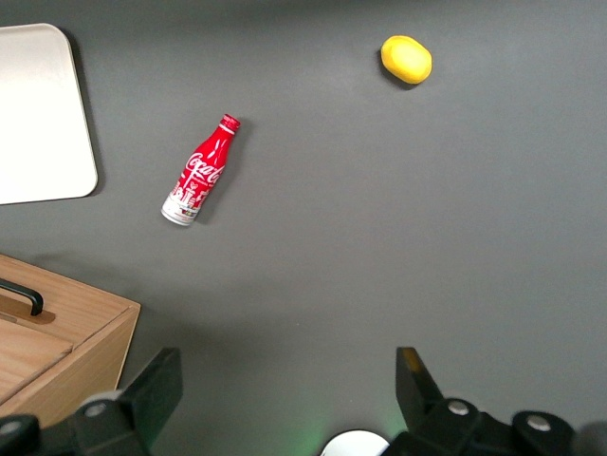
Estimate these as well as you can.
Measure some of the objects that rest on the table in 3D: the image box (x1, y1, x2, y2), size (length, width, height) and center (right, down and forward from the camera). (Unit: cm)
red coca-cola bottle: [161, 114, 240, 226], [18.9, 5.2, 4.5], [-15.9, -9.2, 59.1] cm

